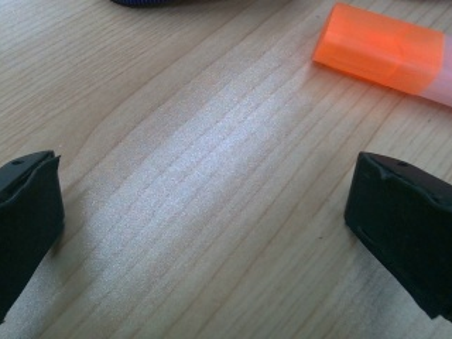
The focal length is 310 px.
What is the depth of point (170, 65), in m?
0.122
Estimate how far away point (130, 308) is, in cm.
8.8
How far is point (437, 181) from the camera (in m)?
0.068
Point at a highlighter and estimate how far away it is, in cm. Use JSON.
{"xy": [401, 58], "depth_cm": 10.6}
